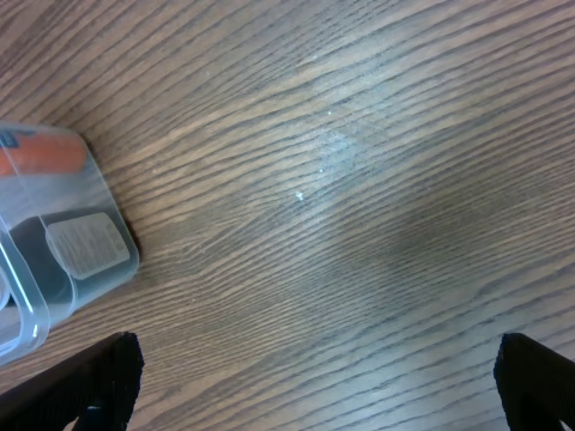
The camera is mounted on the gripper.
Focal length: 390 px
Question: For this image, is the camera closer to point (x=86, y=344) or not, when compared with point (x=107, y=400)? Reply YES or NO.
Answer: NO

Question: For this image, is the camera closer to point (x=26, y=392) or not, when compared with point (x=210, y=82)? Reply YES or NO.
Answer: YES

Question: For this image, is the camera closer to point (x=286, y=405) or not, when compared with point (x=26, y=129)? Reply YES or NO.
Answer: NO

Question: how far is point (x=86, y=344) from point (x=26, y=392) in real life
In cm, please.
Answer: Roughly 27.0cm

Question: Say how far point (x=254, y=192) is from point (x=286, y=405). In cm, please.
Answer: Roughly 15.0cm

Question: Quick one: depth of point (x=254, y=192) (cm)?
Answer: Roughly 25.1cm

